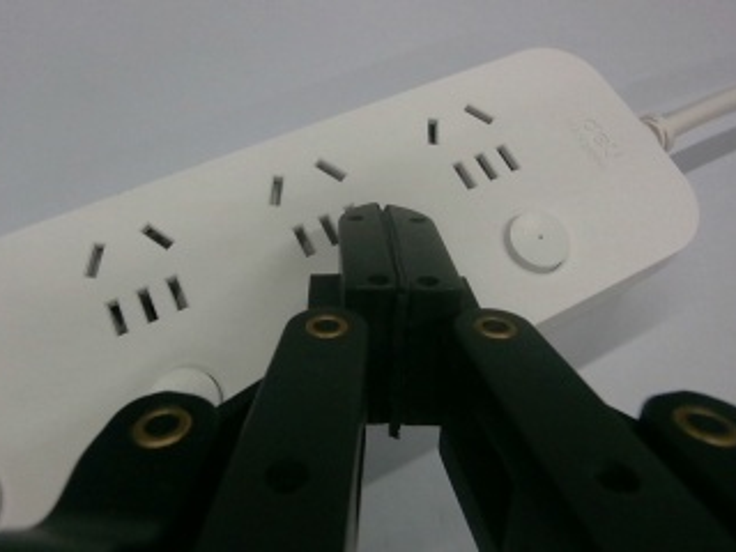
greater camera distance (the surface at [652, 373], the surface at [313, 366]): the surface at [652, 373]
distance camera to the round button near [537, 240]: 11 centimetres
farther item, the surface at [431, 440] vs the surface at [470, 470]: the surface at [431, 440]
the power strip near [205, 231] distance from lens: 11 centimetres
